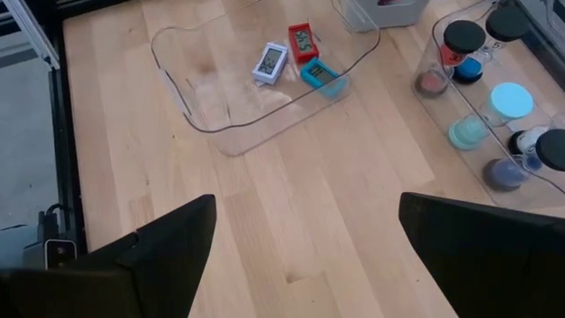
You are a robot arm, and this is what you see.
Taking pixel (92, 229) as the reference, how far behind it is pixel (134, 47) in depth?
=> 10 centimetres
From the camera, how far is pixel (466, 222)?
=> 7 centimetres
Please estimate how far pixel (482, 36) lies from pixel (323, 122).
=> 22 centimetres
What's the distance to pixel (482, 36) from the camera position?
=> 35 centimetres
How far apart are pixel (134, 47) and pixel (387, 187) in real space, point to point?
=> 46 centimetres
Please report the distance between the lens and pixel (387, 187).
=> 40 centimetres
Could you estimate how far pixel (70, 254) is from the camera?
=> 36 centimetres
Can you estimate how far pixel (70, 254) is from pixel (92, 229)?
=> 4 centimetres
